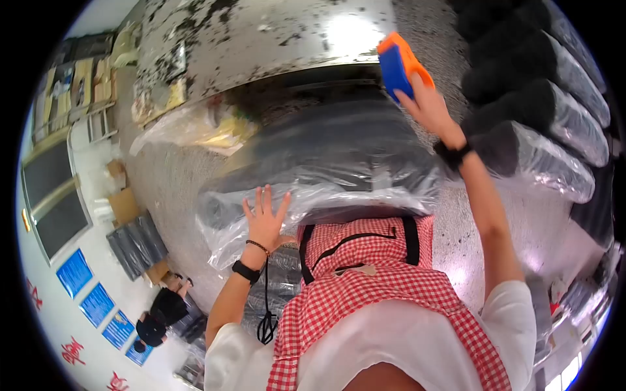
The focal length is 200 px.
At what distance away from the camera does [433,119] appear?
28.1 centimetres

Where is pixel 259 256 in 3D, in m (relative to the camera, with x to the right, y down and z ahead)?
(-0.133, 0.115, 0.397)

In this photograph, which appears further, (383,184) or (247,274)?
(383,184)

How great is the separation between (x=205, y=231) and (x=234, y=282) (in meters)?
0.285

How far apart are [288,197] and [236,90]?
1.158 m

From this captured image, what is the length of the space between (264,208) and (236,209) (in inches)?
4.05

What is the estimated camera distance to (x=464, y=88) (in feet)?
2.810

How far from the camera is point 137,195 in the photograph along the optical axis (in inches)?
77.19

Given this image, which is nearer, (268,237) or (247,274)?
(247,274)

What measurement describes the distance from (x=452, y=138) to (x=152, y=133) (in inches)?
36.37

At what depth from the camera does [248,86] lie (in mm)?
1122

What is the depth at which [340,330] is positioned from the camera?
0.609 ft

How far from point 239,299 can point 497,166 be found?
833 mm

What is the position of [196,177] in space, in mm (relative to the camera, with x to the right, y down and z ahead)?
(-1161, -229, 1577)

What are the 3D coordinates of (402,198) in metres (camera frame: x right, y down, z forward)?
(0.182, -0.008, 0.433)

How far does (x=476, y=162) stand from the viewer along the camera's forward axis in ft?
0.860

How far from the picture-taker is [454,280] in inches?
62.18

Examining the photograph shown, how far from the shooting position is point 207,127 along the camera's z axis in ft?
2.612

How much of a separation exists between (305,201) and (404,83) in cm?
33.8

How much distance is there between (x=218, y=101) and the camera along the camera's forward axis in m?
0.763
